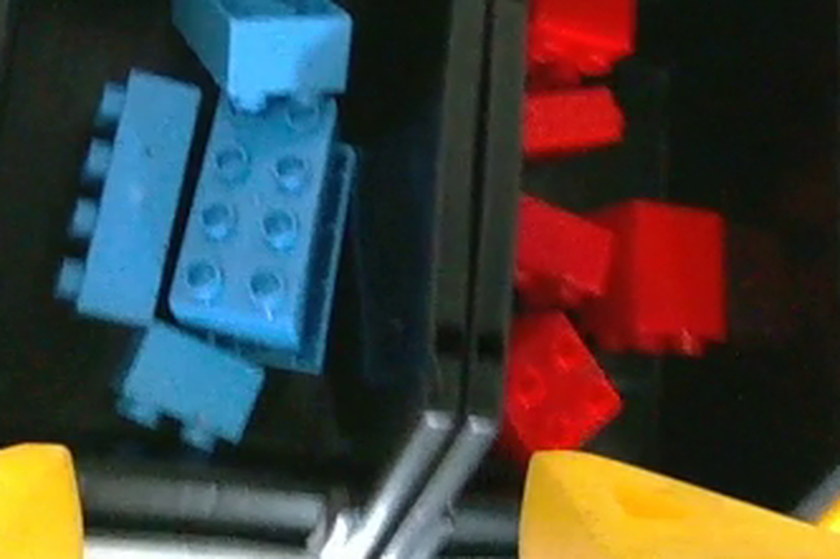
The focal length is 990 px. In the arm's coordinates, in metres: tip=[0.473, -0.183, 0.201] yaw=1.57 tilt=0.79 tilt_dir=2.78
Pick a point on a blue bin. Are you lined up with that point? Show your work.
Blue bin: pixel (168, 489)
Where the gripper would land if it went straight down: (97, 443)
Offset right in the picture ≈ 0.017 m
Offset up in the picture ≈ -0.011 m
Picture right, in the arm's axes = (cos(yaw), sin(yaw)) = (cos(1.57), sin(1.57)) = (0.001, 1.000)
Picture up, in the arm's axes = (-sin(yaw), cos(yaw)) = (-1.000, 0.001)
Move = offset right × picture right + offset up × picture up = 0.017 × (0.001, 1.000) + (-0.011) × (-1.000, 0.001) = (0.011, 0.017) m
Target = tip + move = (0.473, -0.183) + (0.011, 0.017) = (0.484, -0.166) m
Distance to move = √(0.011² + 0.017²) = 0.02025 m
Lined up (within 0.02 m)? 0.02025 ≥ 0.02, so no
